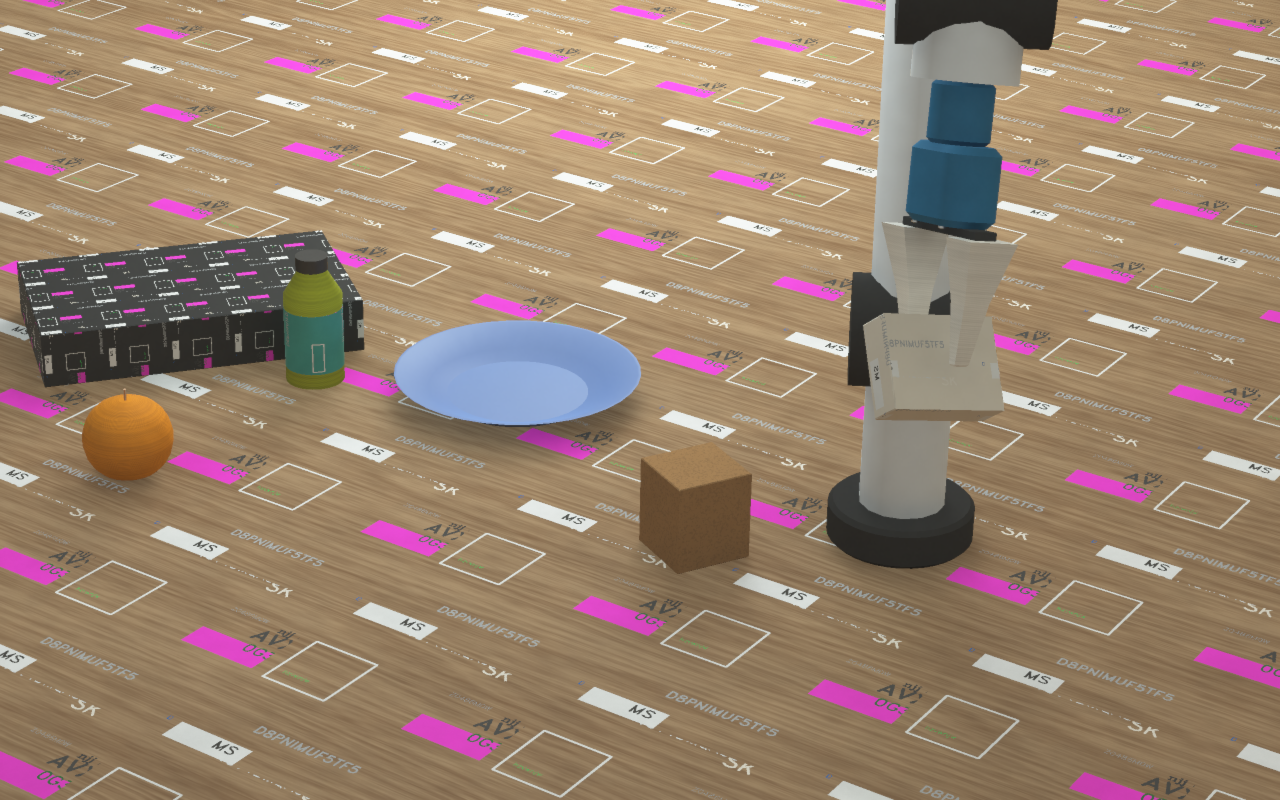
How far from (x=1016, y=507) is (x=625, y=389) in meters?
0.39

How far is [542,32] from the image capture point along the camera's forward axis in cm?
352.8

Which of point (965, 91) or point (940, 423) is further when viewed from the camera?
point (940, 423)

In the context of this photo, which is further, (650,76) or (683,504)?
(650,76)

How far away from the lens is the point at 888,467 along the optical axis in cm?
224.8

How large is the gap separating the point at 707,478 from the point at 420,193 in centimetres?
88.1

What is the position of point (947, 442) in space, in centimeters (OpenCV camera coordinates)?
(25.5, 3.5, 226.0)

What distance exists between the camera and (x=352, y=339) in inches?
103.23

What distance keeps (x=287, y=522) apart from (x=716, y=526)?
36.8 centimetres

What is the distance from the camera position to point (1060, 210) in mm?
2996

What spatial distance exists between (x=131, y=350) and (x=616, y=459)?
48.2 cm

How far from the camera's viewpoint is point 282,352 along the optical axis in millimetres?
2604

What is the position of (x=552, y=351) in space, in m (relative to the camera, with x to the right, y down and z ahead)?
(-0.084, -0.046, 2.613)

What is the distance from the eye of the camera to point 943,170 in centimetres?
180.0

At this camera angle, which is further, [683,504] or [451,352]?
[451,352]

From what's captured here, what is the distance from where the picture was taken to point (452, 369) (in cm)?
257.9

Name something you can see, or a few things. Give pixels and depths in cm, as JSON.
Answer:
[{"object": "box", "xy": [169, 307], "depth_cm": 258.2}, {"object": "bottle", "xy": [313, 324], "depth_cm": 252.1}]

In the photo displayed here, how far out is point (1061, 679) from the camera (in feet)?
6.91
